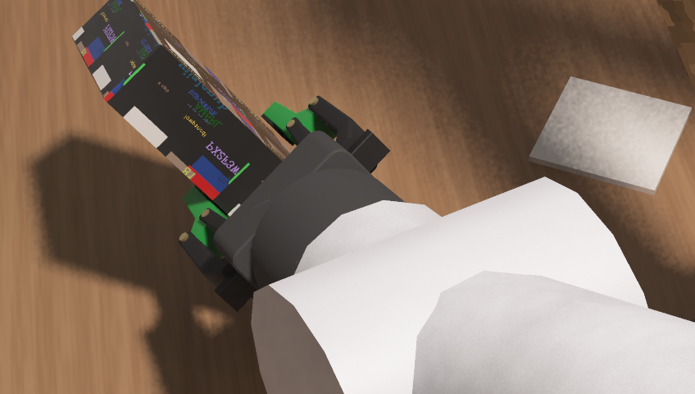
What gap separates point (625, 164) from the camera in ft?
3.453

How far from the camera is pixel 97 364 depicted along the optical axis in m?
0.964

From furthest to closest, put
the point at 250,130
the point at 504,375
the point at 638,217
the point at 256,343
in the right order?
the point at 638,217, the point at 250,130, the point at 256,343, the point at 504,375

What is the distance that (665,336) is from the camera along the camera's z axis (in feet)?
1.814

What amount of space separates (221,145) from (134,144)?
0.206m

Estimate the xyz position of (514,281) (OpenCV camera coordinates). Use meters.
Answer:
(0.057, 0.029, 0.640)

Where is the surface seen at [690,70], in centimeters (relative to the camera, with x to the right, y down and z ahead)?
(41.4, -15.3, 227.8)

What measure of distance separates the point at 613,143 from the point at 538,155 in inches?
1.72

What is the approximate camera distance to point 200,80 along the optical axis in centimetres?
87.7

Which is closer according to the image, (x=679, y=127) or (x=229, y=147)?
(x=229, y=147)

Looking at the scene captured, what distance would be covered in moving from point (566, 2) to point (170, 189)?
0.282 meters

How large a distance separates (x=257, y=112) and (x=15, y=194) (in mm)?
147

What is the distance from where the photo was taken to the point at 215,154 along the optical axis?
0.885m

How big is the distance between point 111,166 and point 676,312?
326 millimetres

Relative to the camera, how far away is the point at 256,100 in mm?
1104

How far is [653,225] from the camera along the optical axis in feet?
3.359

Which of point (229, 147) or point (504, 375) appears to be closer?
point (504, 375)

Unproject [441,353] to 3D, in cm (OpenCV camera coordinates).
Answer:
(3.1, 5.2, 62.7)

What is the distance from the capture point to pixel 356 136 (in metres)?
0.846

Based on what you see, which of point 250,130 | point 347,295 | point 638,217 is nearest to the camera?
point 347,295

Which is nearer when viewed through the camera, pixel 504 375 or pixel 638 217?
pixel 504 375

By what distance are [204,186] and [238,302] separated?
7.3 centimetres

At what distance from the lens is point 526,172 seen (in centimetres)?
105.5
